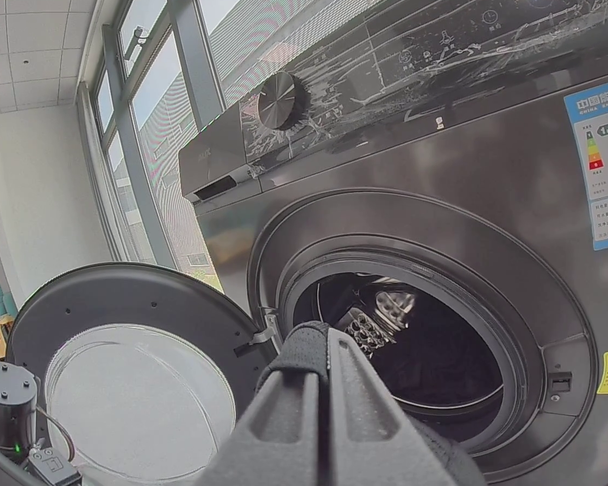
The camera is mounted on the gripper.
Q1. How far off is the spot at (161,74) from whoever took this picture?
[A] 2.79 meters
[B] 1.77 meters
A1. B

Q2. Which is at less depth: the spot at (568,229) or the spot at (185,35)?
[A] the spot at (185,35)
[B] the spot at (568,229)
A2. B

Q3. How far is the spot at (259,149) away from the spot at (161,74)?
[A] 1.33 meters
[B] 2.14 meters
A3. B

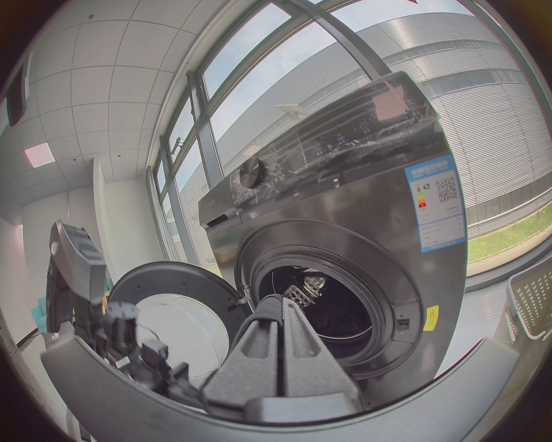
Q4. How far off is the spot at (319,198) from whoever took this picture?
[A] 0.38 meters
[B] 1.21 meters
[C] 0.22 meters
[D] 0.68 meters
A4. C

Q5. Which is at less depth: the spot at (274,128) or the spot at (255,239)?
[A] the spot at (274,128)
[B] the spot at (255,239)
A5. B

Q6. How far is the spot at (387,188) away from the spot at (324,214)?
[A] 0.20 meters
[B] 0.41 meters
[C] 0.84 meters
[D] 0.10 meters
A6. D

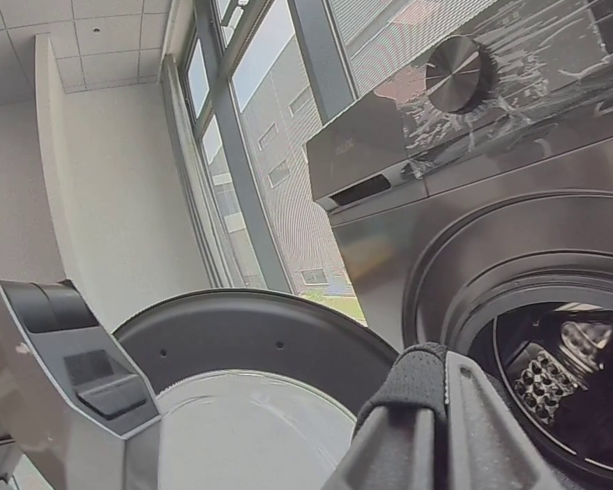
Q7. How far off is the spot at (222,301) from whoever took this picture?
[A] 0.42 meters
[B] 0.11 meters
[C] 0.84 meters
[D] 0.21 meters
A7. A

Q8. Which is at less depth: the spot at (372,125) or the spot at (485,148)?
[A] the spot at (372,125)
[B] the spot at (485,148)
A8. B

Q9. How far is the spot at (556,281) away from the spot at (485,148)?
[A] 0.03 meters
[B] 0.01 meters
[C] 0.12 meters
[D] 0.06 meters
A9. C

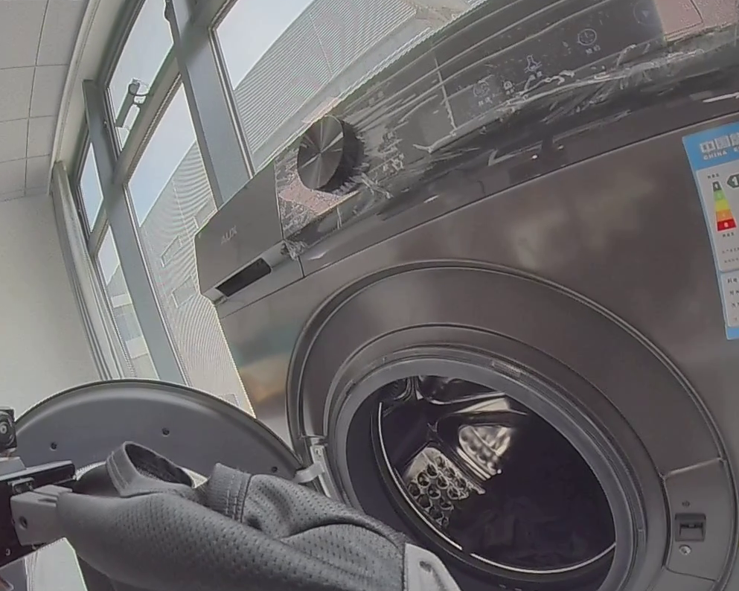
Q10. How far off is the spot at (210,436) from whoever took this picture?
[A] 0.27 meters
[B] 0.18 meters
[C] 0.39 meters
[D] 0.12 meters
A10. C

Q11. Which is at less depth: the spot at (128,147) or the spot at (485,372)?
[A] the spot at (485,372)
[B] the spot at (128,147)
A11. A

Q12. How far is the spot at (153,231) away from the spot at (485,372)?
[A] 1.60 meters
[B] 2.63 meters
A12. B

